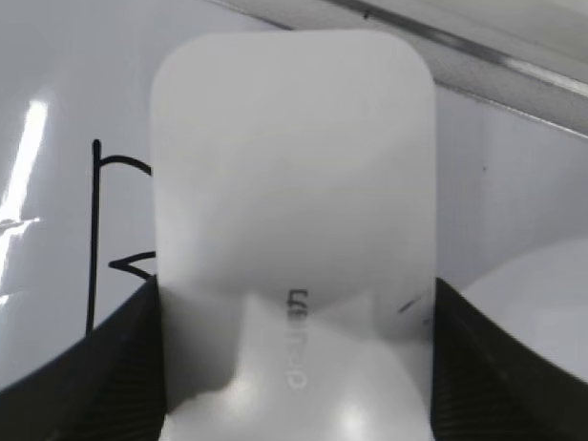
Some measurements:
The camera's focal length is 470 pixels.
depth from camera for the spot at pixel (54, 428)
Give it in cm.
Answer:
6.3
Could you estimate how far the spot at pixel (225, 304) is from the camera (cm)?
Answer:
10.2
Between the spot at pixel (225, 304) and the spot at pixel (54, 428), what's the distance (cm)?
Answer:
4.4
